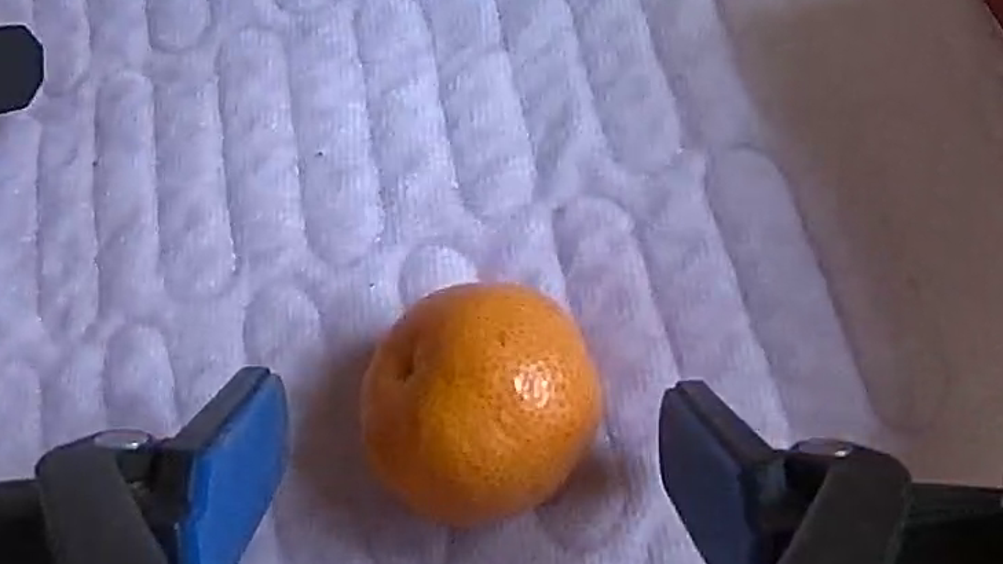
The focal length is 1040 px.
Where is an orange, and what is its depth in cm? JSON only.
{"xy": [483, 389], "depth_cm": 15.1}
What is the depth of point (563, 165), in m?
0.20
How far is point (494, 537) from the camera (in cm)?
16.7
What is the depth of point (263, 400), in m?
0.13
